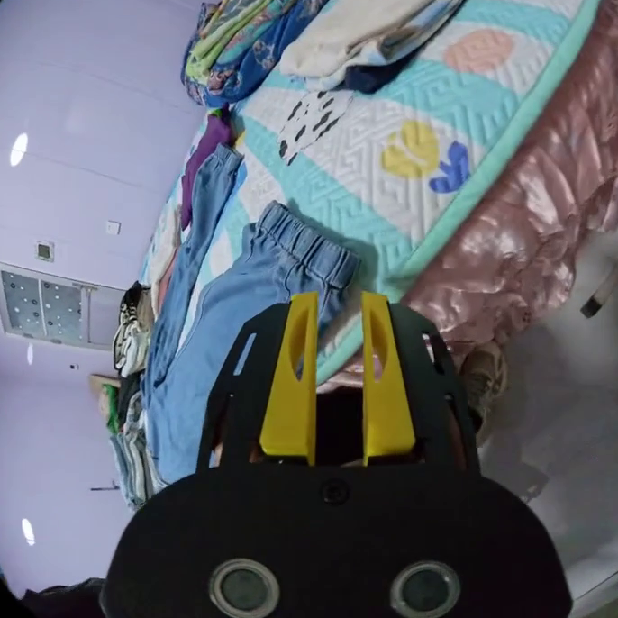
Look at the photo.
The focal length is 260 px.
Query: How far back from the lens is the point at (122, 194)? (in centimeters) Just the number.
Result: 157.7
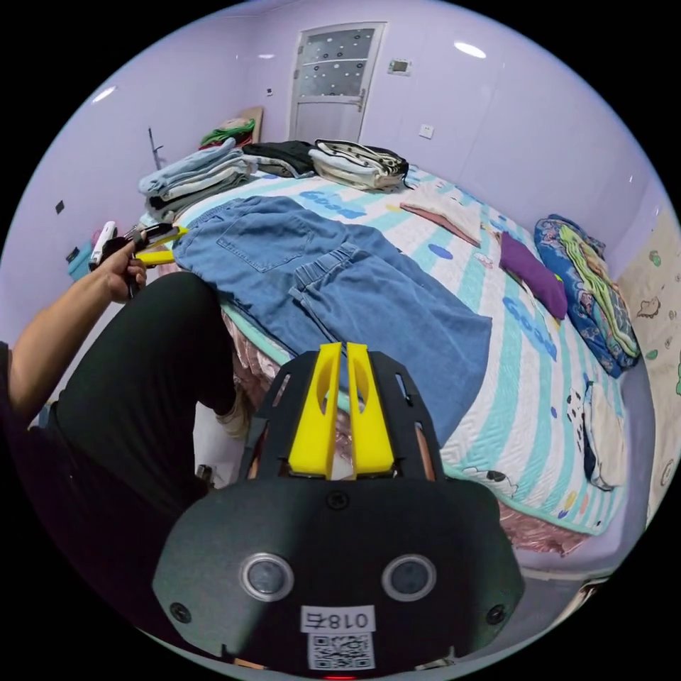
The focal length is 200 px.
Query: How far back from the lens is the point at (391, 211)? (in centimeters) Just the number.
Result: 65.9
